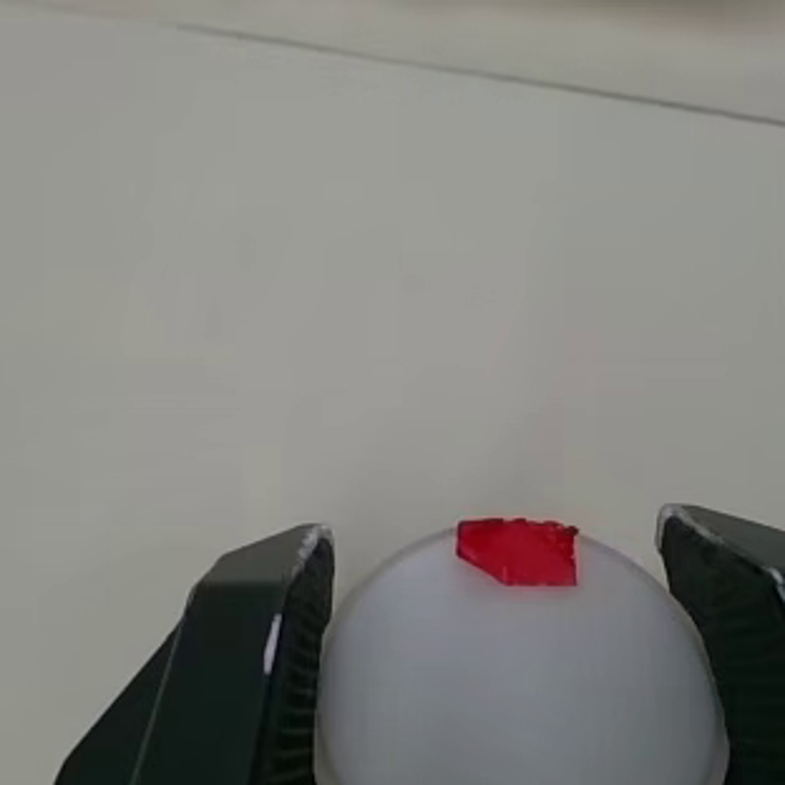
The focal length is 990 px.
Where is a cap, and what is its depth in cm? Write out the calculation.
Location: (519, 753)
Edges: (317, 751), (724, 775)
Span in the image = sqrt((724 - 317)^2 + (775 - 751)^2) = 408 px
True span ≈ 3.2 cm
Depth = focal length * true span / span in the image = 990 * 3.2 / 408 = 7.8 cm
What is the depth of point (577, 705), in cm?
7.8
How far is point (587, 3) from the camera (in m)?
0.197
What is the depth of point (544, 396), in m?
0.139
